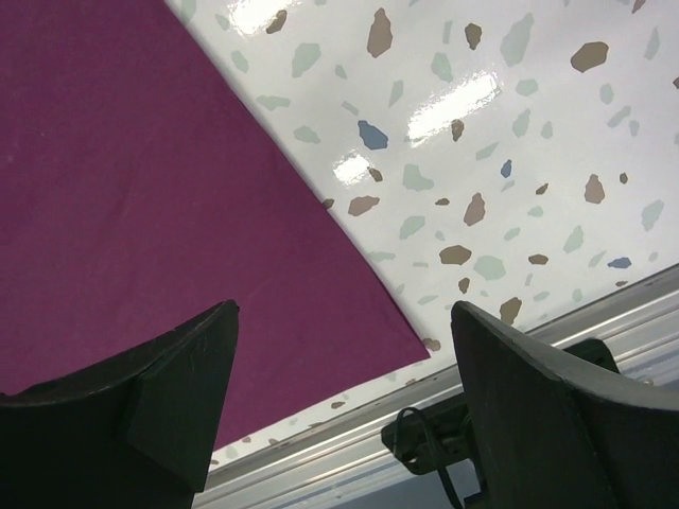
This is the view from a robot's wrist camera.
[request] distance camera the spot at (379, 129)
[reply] 0.243 meters
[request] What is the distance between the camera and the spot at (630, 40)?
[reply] 0.219 meters
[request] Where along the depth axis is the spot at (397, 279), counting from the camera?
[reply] 0.295 meters
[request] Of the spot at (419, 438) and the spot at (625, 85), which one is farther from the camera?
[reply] The spot at (419, 438)
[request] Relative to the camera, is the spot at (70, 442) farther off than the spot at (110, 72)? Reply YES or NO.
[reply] NO
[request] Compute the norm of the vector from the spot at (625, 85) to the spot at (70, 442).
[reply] 0.287 meters
